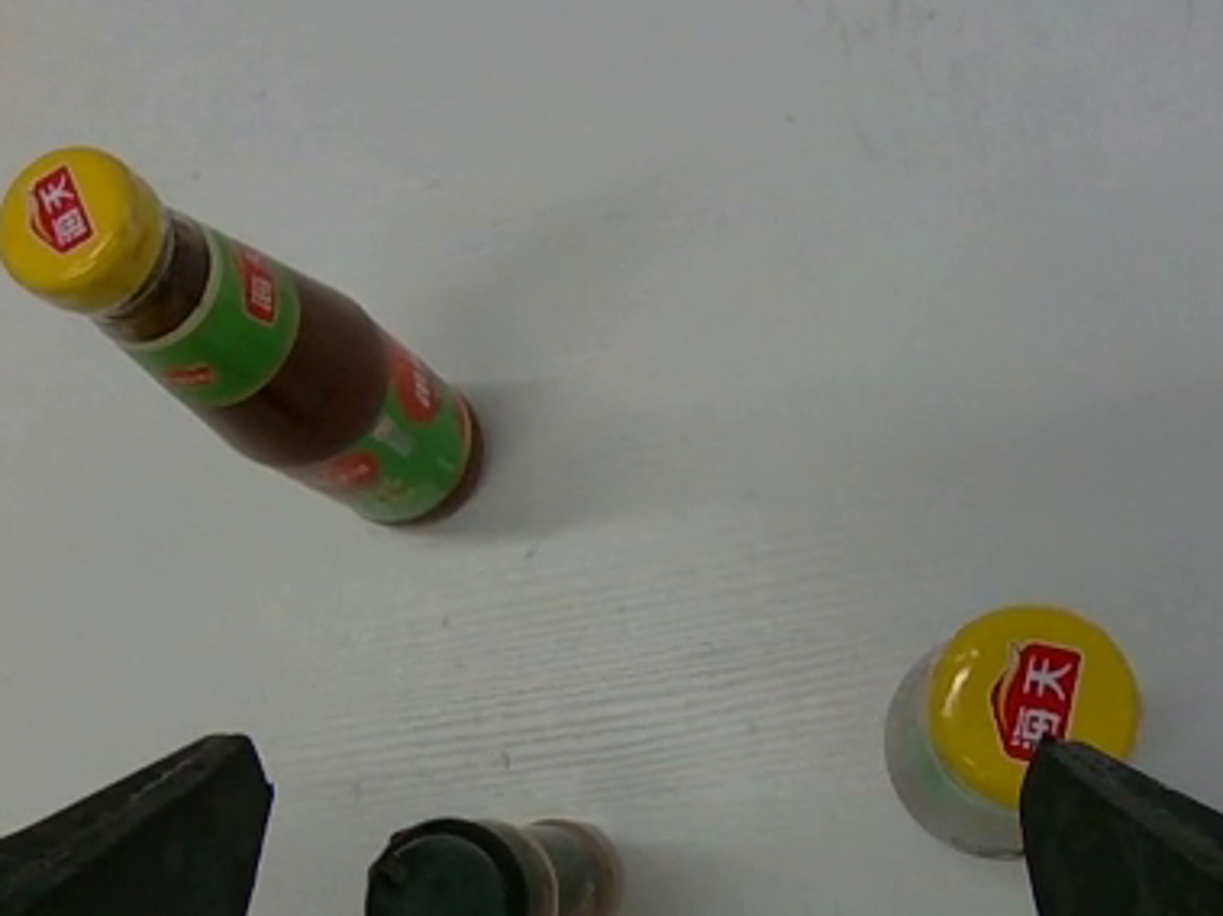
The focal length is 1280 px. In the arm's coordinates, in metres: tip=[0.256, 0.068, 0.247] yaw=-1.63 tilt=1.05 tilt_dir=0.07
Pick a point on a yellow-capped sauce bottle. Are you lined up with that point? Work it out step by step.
Yellow-capped sauce bottle: pixel (282, 366)
Where the gripper would land if it went straight down: (823, 795)
Error right in the image ≈ -0.117 m
Error up in the image ≈ 0.101 m
Image right, in the arm's axes = (cos(yaw), sin(yaw)) = (cos(-1.63), sin(-1.63)) = (-0.059, -0.998)
Image up, in the arm's axes = (-sin(yaw), cos(yaw)) = (0.998, -0.059)
Move = error right × image right + error up × image up = -0.117 × (-0.059, -0.998) + 0.101 × (0.998, -0.059) = (0.108, 0.111) m
Target = tip + move = (0.256, 0.068) + (0.108, 0.111) = (0.364, 0.179) m
Length of the move = √(0.108² + 0.111²) = 0.155 m
Lined up (within 0.02 m)? 0.155 ≥ 0.02, so no
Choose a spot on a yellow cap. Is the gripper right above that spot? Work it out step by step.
Yellow cap: pixel (82, 220)
Where the gripper would land if it went straight down: (823, 795)
Error right in the image ≈ -0.128 m
Error up in the image ≈ 0.111 m
Image right, in the arm's axes = (cos(yaw), sin(yaw)) = (cos(-1.63), sin(-1.63)) = (-0.059, -0.998)
Image up, in the arm's axes = (-sin(yaw), cos(yaw)) = (0.998, -0.059)
Move = error right × image right + error up × image up = -0.128 × (-0.059, -0.998) + 0.111 × (0.998, -0.059) = (0.118, 0.121) m
Target = tip + move = (0.256, 0.068) + (0.118, 0.121) = (0.374, 0.189) m
Length of the move = √(0.118² + 0.121²) = 0.169 m
Lined up (within 0.02 m)? 0.169 ≥ 0.02, so no
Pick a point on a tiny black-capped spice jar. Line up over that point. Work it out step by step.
Tiny black-capped spice jar: pixel (469, 898)
Where the gripper would land if it went straight down: (823, 795)
Error right in the image ≈ -0.074 m
Error up in the image ≈ -0.025 m
Image right, in the arm's axes = (cos(yaw), sin(yaw)) = (cos(-1.63), sin(-1.63)) = (-0.059, -0.998)
Image up, in the arm's axes = (-sin(yaw), cos(yaw)) = (0.998, -0.059)
Move = error right × image right + error up × image up = -0.074 × (-0.059, -0.998) + (-0.025) × (0.998, -0.059) = (-0.021, 0.075) m
Target = tip + move = (0.256, 0.068) + (-0.021, 0.075) = (0.235, 0.143) m
Length of the move = √((-0.021)² + 0.075²) = 0.078 m
Already lined up (within 0.02 m)? 0.078 ≥ 0.02, so no
